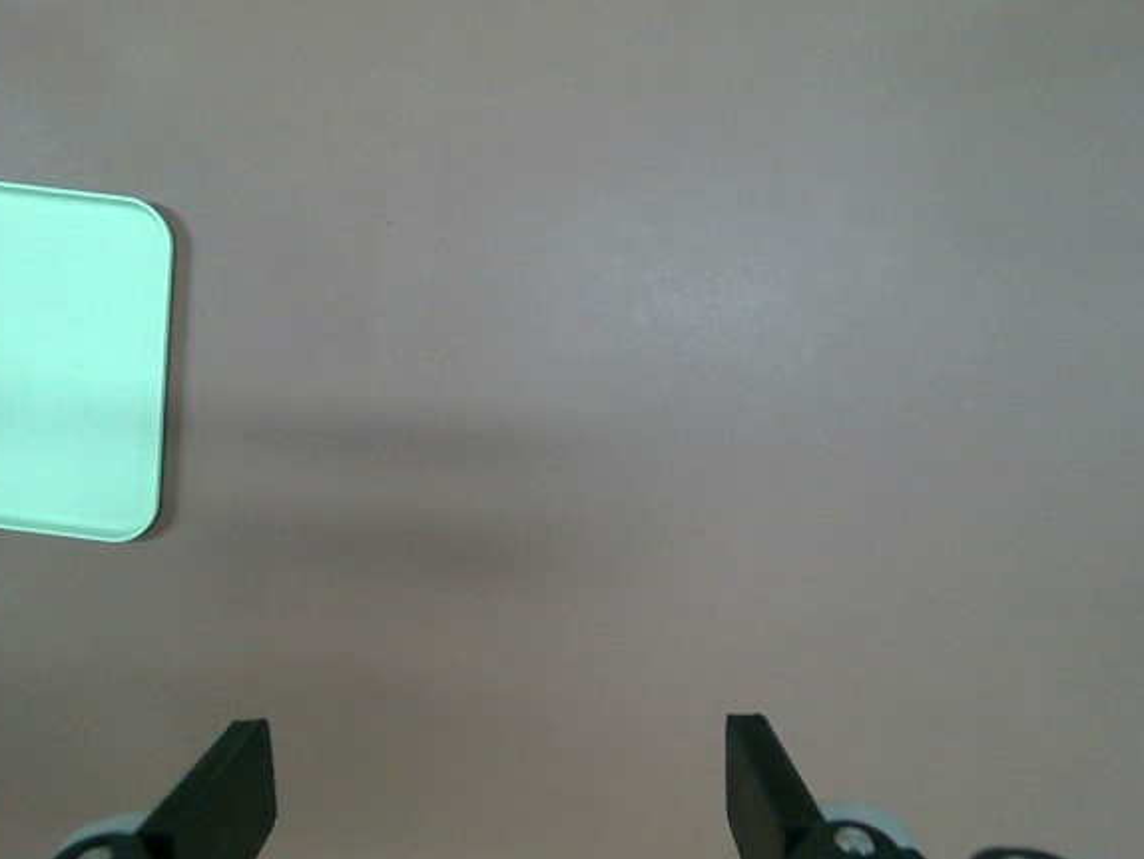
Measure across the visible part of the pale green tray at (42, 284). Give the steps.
Real size ≈ 26.5 cm
Edge pixels: (24, 528), (42, 188)
Size in pixels = sqrt((42 - 24)^2 + (528 - 188)^2) = 340 px
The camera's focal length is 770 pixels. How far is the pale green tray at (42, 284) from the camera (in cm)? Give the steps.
Depth = focal length * real size / size in pixels = 770 * 26.5 / 340 = 60.0 cm
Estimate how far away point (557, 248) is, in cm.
57.6
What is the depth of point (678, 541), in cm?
60.3
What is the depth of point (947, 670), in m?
0.609
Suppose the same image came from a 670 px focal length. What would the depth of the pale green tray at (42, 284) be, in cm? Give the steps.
Depth = focal length * real size / size in pixels = 670 * 26.5 / 340 = 52.2 cm
